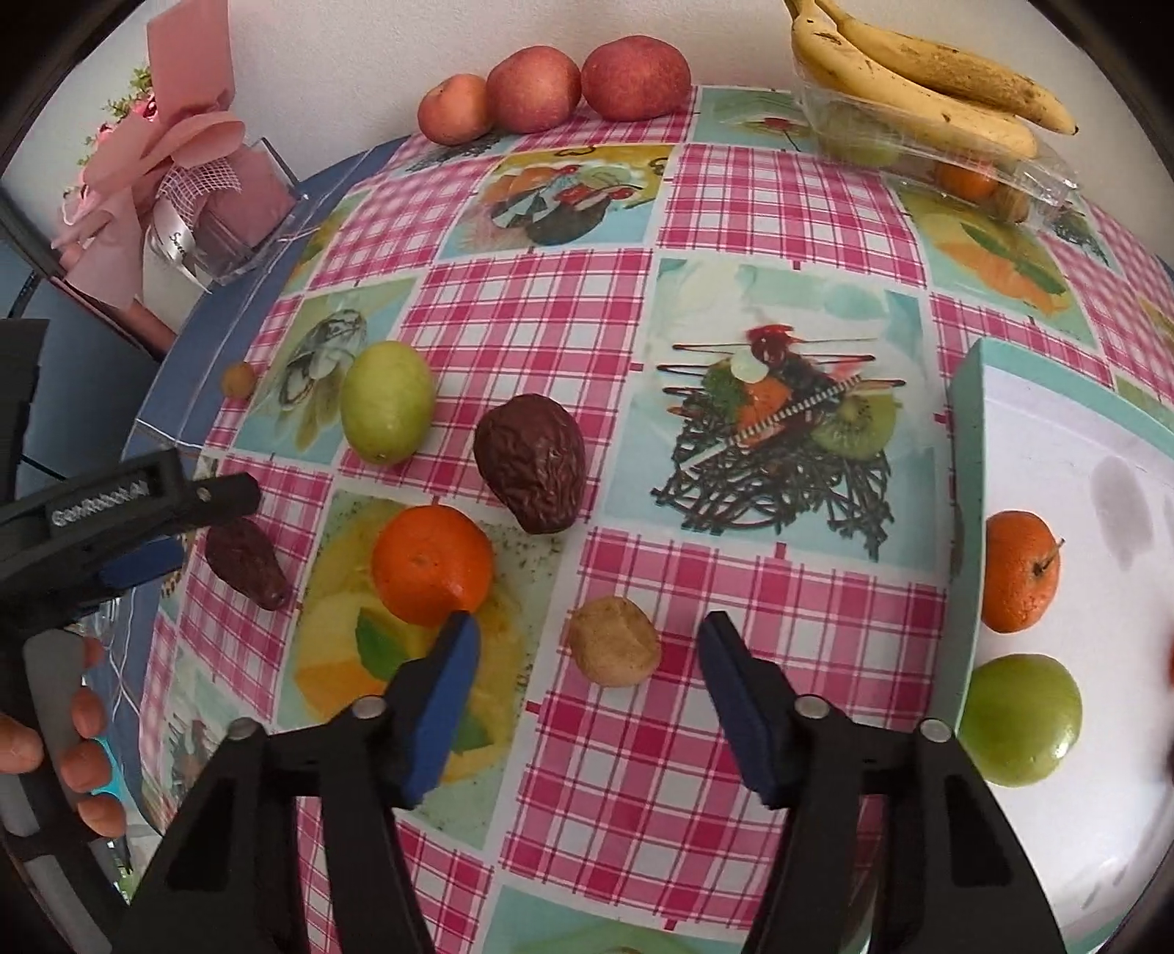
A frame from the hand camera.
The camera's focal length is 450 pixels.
the green fruit at x=387, y=403 z-depth (millimeters) = 146
the larger dark avocado at x=532, y=462 to the small tan fruit at x=614, y=639 straight line (millimeters) = 54
the small tan fruit at x=614, y=639 - width (millimeters) = 23
line length the green fruit at x=387, y=403 to the white tray at x=968, y=439 (millimeters) = 196
the small tan fruit at x=614, y=639 depth value (millimeters) = 112
the larger dark avocado camera range (millimeters) = 128
